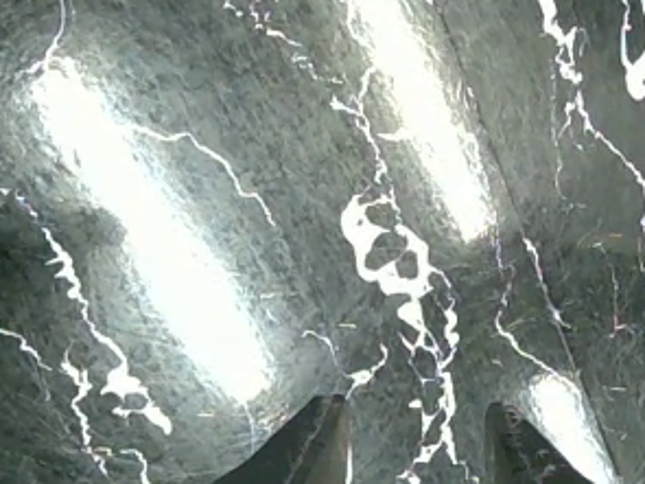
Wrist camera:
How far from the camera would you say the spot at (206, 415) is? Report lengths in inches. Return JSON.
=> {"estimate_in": 10.4}
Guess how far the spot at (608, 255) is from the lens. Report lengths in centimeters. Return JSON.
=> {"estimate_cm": 32.9}
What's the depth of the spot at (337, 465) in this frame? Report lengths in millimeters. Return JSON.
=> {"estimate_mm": 124}
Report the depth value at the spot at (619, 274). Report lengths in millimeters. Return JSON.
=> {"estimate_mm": 333}
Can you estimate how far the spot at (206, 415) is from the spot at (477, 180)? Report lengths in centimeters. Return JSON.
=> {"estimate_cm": 12.0}
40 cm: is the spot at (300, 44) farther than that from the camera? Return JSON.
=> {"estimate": false}
